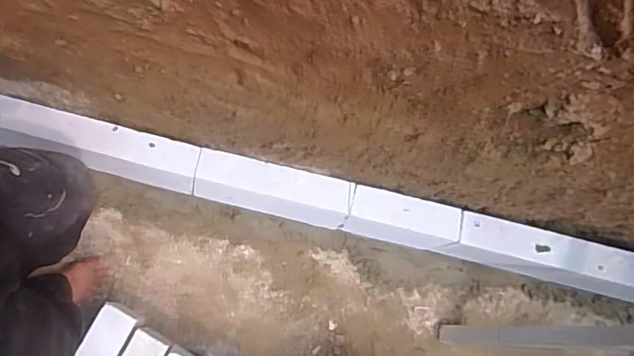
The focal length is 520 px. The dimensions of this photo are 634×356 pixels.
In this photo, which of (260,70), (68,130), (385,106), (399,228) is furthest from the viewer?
(399,228)

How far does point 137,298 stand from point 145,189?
262mm

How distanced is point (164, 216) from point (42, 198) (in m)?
0.676

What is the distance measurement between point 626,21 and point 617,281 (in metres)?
0.882

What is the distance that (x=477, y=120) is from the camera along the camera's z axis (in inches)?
32.53

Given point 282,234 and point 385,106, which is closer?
point 385,106

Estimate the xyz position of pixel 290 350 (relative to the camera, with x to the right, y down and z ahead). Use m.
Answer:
(-0.075, 0.408, 1.311)

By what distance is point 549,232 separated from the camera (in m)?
1.279

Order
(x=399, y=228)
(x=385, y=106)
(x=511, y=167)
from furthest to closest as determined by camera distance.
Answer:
1. (x=399, y=228)
2. (x=511, y=167)
3. (x=385, y=106)

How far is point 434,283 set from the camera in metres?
1.405

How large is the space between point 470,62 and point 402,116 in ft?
0.710

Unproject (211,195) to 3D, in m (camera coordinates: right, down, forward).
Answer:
(-0.268, 0.043, 1.295)

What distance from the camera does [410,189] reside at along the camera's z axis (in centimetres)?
120.9

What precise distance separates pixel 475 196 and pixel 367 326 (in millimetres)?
420

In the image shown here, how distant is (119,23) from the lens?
2.205ft

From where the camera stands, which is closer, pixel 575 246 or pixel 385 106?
pixel 385 106

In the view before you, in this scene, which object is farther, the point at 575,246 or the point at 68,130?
the point at 575,246

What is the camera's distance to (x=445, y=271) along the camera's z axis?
4.631 feet

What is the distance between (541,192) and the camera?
1.096 metres

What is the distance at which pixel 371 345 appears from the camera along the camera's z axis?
136.4 centimetres

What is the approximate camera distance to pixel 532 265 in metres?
1.298

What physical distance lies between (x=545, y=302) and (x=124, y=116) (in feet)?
3.658

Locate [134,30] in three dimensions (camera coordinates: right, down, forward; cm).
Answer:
(-25.8, -20.7, 68.7)
